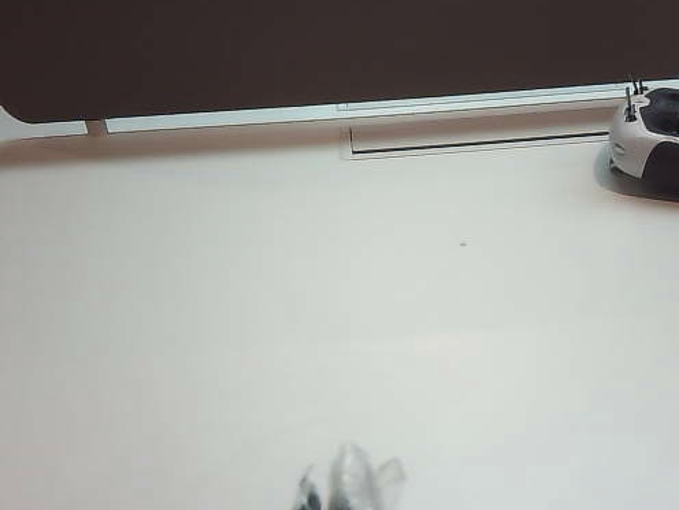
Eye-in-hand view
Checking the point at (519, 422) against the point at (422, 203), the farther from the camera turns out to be the point at (422, 203).
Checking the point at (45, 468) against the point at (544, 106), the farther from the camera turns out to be the point at (544, 106).
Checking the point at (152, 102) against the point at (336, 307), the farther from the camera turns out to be the point at (152, 102).
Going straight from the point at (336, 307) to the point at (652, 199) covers 303 millimeters.
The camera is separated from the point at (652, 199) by 522 millimeters.
